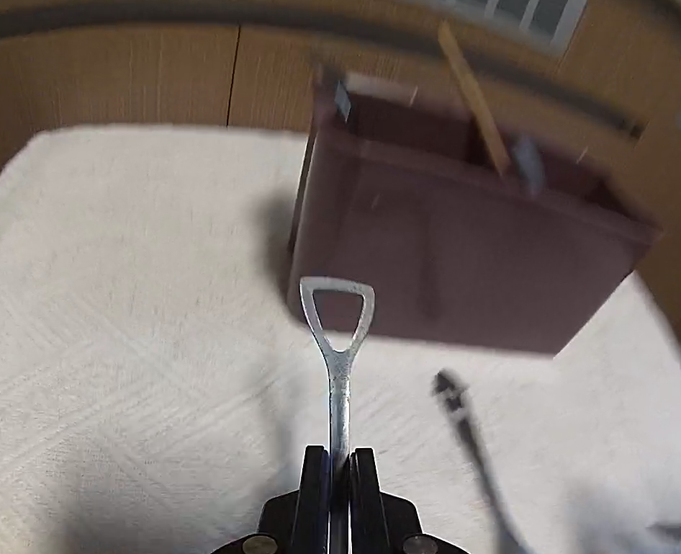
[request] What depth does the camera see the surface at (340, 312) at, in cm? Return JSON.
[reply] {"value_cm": 22.1}
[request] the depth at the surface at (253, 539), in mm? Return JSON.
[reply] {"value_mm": 71}
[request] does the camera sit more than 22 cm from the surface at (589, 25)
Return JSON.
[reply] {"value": true}
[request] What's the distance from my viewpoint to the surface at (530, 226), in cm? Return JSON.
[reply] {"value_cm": 18.5}
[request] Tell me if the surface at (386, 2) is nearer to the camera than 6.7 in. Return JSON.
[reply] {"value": false}
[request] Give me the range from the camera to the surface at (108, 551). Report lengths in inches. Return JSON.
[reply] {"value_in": 4.8}
